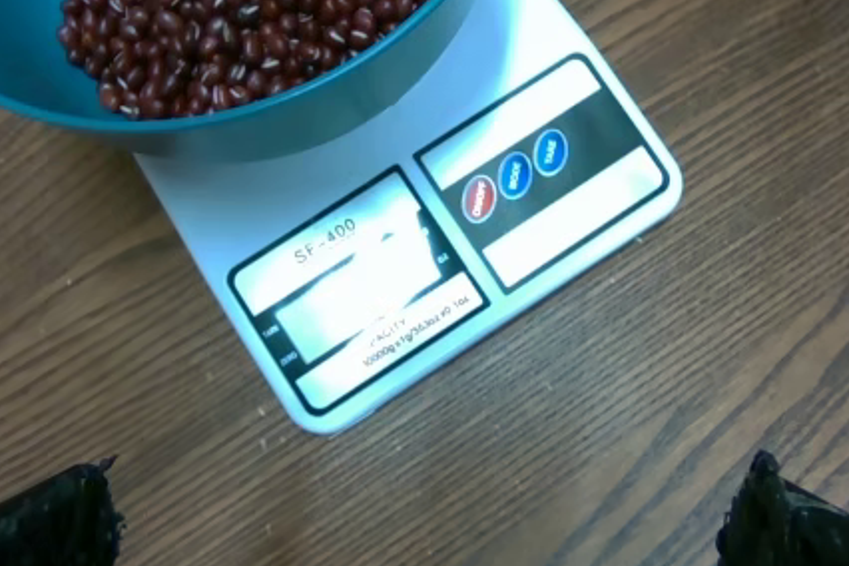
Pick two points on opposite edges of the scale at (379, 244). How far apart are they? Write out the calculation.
Actual size ≈ 15.1 cm
Edges: (222, 305), (605, 64)
Size in the image = √((605 − 222)² + (305 − 64)²) = 453 px
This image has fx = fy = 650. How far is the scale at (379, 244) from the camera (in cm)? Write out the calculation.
Distance from the camera = focal length × actual size / size in the image = 650 × 15.1 / 453 = 21.7 cm
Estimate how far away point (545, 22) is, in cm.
22.2
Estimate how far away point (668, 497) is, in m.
0.21
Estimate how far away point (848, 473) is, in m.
0.21
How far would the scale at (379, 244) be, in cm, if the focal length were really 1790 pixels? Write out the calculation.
Distance from the camera = focal length × actual size / size in the image = 1790 × 15.1 / 453 = 59.7 cm
